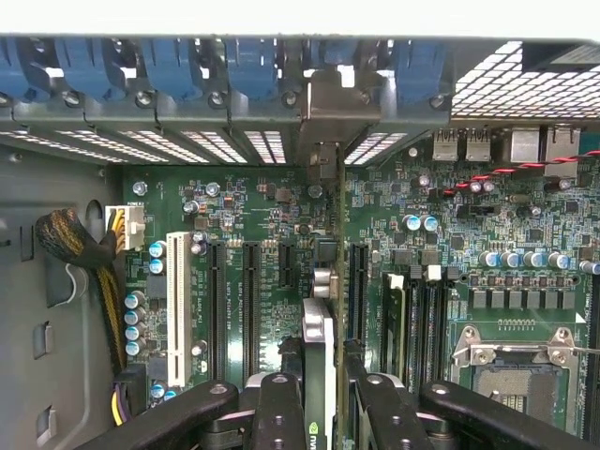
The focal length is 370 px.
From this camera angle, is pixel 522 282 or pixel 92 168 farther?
pixel 522 282

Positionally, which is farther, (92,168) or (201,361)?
(201,361)

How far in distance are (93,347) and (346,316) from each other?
139mm

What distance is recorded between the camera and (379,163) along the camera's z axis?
0.203m

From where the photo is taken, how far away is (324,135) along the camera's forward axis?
0.122 metres

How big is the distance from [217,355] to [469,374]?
150 millimetres

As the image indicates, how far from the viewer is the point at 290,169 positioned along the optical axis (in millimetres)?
212

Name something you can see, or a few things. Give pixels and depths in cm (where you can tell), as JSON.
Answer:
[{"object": "gpu", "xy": [318, 337]}, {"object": "green motherboard", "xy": [450, 216], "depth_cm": 21.4}]

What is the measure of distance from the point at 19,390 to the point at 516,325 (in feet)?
0.822

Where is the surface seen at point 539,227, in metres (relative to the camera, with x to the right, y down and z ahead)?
(0.141, -0.001, 0.214)

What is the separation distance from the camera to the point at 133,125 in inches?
4.29

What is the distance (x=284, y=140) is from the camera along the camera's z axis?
13.2cm

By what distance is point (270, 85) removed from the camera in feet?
0.309

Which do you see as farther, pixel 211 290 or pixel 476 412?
pixel 211 290

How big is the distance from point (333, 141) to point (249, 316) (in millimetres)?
125

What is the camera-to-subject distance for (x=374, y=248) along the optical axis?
21.4 cm

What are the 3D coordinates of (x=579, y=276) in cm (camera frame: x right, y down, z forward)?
(16.6, 2.8, 21.6)

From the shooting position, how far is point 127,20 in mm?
60
